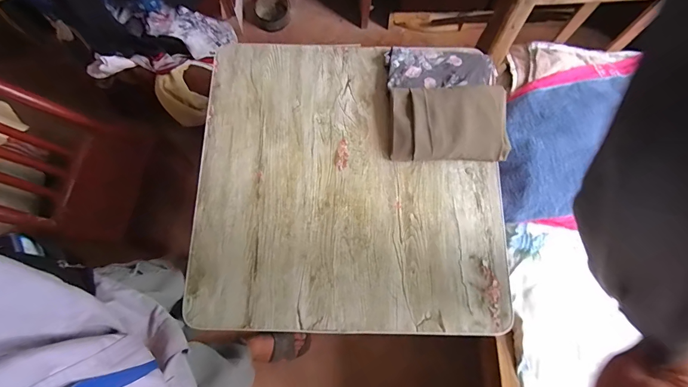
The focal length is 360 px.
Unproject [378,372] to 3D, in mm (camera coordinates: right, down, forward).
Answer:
(124, 637, 1254)

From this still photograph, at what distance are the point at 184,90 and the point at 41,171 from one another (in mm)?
511

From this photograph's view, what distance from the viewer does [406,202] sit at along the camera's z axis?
78.4 centimetres

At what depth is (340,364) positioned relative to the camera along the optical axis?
128.0 cm

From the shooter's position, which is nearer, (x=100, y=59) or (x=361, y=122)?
(x=361, y=122)

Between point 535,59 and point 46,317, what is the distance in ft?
3.477

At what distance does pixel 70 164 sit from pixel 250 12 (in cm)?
94.2

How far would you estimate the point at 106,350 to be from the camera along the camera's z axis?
0.313m

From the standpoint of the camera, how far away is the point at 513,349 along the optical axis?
833 millimetres

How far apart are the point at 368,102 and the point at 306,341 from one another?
84.0cm

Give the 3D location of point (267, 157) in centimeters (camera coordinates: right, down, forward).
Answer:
(-17.3, -8.2, 81.1)

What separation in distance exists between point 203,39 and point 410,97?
72.7cm

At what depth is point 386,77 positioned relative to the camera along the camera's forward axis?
0.862 metres

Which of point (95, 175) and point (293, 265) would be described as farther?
point (95, 175)

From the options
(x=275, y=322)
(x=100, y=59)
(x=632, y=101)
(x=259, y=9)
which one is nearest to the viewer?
(x=632, y=101)

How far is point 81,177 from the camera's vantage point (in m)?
1.101

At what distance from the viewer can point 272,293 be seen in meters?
0.725

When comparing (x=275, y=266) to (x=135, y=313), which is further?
(x=275, y=266)

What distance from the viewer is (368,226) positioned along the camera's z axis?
30.14 inches

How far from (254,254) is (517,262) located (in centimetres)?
62.0

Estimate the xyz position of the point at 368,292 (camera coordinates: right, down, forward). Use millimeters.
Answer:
(51, 204, 730)

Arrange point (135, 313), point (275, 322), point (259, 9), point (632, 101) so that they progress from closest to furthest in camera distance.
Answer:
point (632, 101) → point (135, 313) → point (275, 322) → point (259, 9)

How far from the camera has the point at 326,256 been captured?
748 mm
